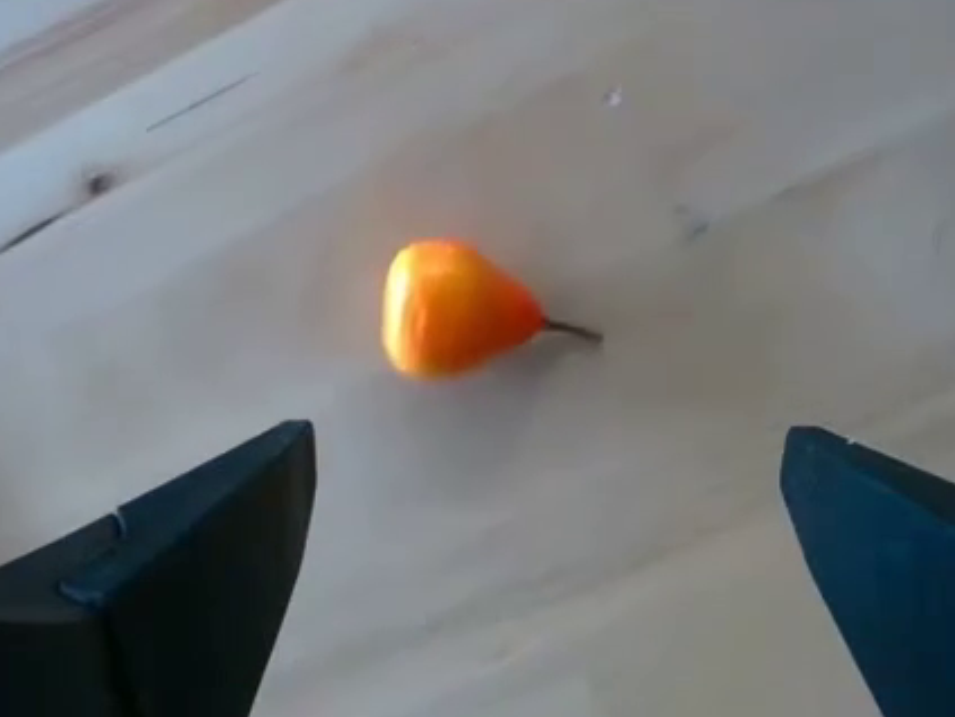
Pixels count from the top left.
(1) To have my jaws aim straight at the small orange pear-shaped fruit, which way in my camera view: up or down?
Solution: Camera frame says up.
